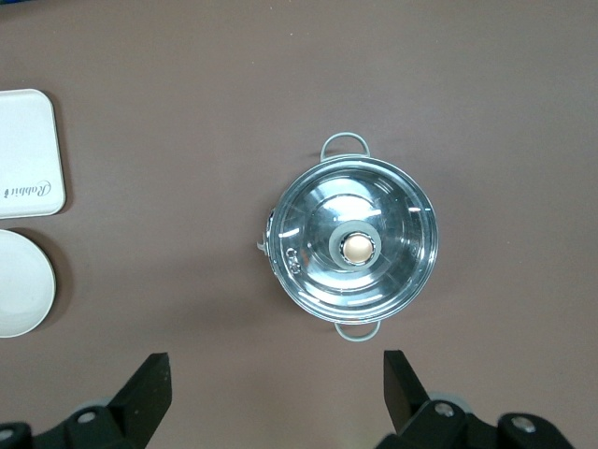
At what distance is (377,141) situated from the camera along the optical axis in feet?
2.063

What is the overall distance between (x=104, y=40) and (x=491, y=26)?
26.12 inches

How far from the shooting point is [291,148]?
2.079ft

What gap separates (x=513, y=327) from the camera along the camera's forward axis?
0.656m

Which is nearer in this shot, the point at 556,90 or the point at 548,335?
the point at 556,90

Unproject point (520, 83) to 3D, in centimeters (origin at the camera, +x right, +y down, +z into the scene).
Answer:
(37.6, -24.4, 61.3)

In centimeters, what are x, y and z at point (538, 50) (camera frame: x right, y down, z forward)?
(40.3, -29.7, 60.7)

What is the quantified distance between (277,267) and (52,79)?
51.9cm

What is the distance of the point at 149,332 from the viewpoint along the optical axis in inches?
26.50

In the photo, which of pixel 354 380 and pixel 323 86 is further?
pixel 354 380

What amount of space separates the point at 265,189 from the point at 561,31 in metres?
0.566

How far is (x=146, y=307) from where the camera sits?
669mm

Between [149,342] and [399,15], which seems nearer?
[399,15]

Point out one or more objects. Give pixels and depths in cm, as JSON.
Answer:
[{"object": "pot", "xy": [352, 247], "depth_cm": 46.5}]

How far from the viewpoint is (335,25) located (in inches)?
24.06

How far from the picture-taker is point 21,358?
0.684m

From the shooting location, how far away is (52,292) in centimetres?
65.1

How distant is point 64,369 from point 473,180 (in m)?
0.836
